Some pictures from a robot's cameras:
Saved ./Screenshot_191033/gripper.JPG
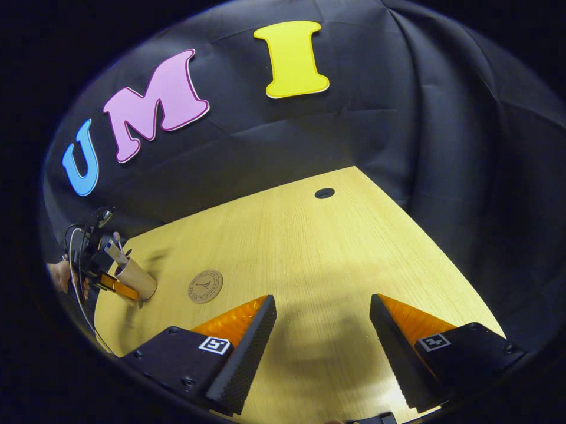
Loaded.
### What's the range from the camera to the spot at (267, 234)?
0.415 meters from the camera.

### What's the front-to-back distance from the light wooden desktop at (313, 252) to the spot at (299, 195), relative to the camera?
Depth difference is 0.194 meters.

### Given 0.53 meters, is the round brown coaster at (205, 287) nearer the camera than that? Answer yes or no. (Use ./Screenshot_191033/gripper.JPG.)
yes

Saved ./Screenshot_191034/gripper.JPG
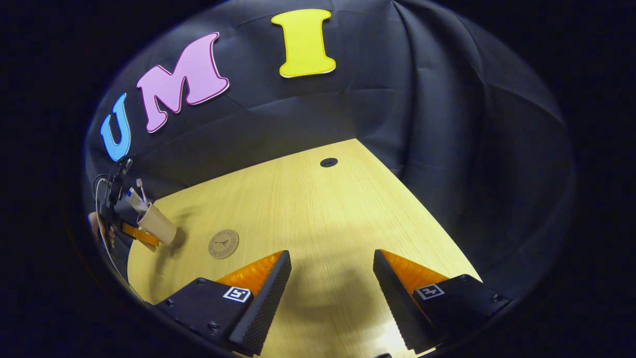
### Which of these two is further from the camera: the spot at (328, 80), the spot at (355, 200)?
The spot at (328, 80).

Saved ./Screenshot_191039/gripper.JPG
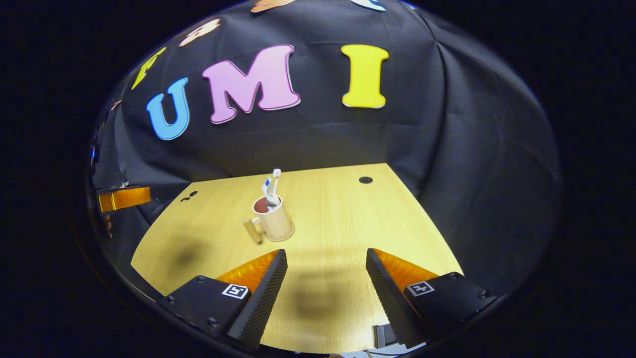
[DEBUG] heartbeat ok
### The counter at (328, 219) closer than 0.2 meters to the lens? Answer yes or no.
no

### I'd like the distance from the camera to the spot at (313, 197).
Approximately 0.533 meters.

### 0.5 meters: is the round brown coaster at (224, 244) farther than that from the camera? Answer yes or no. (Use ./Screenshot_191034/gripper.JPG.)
no

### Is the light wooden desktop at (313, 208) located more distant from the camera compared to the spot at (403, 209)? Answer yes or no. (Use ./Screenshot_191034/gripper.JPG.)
yes

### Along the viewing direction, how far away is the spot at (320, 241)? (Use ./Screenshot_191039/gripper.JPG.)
It's roughly 0.361 meters from the lens.

